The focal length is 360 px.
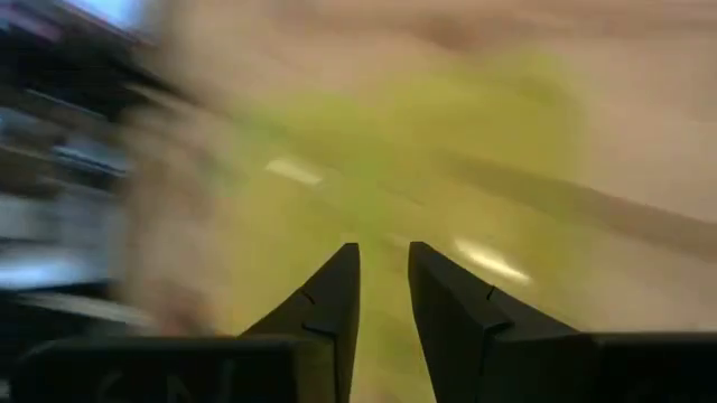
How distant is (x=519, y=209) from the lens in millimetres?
219

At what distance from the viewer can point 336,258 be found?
94 millimetres

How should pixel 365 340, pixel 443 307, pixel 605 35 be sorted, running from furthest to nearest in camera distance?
pixel 365 340, pixel 605 35, pixel 443 307

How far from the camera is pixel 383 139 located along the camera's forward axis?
0.276 metres

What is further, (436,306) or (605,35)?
(605,35)

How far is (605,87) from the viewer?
0.635ft

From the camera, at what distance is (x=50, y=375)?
3.3cm

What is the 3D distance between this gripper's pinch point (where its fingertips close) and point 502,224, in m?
0.140

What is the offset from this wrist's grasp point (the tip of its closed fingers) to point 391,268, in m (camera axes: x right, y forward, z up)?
(0.015, 0.162, -0.030)

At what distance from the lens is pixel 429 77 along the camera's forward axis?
254mm

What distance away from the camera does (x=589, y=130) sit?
0.649 feet

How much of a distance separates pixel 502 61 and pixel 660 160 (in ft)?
0.331

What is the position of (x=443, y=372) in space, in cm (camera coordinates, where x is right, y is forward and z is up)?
(1.9, 8.0, -3.7)

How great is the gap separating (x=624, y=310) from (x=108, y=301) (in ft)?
2.225

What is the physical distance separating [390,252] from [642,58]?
186mm

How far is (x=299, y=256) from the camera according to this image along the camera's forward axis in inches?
12.92

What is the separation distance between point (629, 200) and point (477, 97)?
0.338 feet

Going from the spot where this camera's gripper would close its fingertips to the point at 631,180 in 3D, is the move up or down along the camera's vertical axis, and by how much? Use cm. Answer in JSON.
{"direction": "up", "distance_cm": 3.0}

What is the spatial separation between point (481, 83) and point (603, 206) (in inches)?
4.01

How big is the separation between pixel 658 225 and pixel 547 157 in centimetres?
6.3

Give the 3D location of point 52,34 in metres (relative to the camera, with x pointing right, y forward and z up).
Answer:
(-0.335, 0.397, 0.185)

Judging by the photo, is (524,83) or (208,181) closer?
(524,83)

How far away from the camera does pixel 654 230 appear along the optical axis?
181 millimetres

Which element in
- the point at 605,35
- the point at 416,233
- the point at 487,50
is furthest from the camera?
the point at 416,233

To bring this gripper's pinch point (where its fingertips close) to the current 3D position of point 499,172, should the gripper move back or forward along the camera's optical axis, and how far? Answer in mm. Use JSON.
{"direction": "forward", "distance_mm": 117}

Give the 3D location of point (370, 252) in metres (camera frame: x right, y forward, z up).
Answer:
(0.010, 0.283, -0.039)

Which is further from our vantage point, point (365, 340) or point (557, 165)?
point (365, 340)
